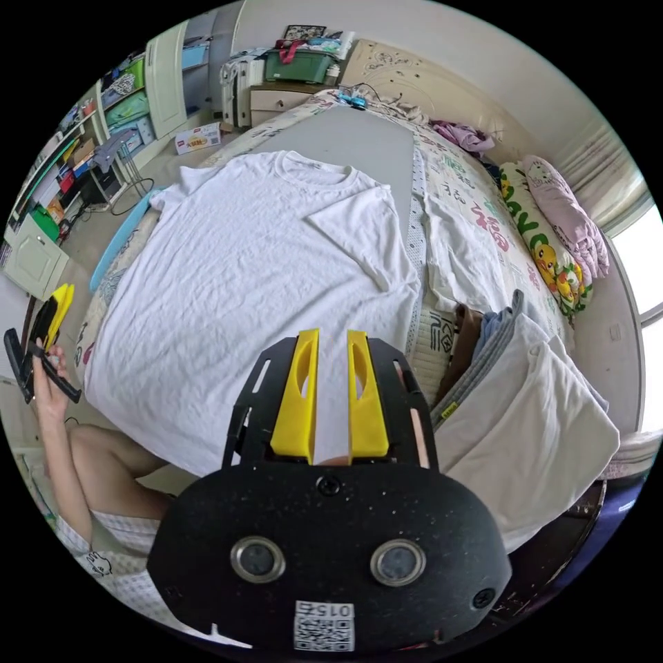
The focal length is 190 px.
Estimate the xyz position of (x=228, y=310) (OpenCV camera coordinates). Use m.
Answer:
(-0.157, -0.042, 0.268)

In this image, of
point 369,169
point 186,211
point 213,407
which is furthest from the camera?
point 369,169

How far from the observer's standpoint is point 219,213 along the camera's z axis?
30.2 centimetres

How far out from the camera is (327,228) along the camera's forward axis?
0.339 m

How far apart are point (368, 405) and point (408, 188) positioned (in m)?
0.639

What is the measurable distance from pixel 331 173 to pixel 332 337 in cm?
42.2

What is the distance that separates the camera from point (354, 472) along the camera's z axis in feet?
0.157

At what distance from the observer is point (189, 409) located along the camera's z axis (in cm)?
22.3

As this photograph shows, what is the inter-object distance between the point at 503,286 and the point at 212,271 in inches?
27.78

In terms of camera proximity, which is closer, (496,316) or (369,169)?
(496,316)

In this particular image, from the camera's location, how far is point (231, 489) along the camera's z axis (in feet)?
0.135

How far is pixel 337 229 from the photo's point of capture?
0.344 meters

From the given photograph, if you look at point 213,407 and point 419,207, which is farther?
point 419,207

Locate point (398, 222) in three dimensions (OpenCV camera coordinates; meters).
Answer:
(0.149, -0.263, 0.384)

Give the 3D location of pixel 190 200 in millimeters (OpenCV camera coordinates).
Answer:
(-311, -300, 295)

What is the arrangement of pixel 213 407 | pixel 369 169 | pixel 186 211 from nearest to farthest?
pixel 213 407
pixel 186 211
pixel 369 169

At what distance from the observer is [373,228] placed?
1.196 ft

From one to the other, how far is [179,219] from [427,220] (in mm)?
588

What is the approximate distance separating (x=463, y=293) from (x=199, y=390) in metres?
0.526

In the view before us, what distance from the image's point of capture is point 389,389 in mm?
79

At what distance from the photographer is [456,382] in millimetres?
282

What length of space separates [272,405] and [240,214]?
1.274ft

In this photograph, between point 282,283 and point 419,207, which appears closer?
point 282,283
